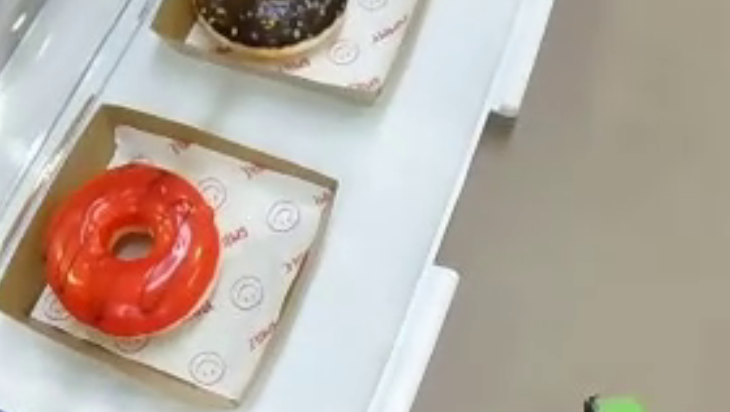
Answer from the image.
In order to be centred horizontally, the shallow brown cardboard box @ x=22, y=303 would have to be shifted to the right.
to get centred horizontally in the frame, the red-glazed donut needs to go right.
